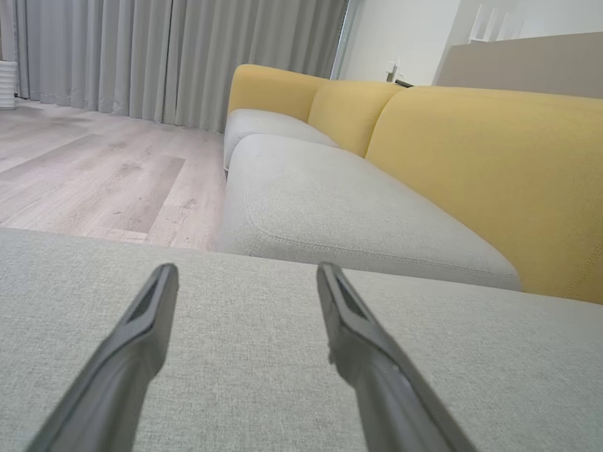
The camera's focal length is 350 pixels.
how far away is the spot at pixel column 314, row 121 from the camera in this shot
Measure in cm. ~254.8 cm
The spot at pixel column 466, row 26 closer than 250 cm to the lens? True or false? true
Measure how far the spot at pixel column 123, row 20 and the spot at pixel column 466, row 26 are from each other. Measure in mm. ~2738 mm
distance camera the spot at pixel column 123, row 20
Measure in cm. ~292.8 cm
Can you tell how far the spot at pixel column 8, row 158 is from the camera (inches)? ~58.3 in
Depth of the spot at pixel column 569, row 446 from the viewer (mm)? ~243 mm
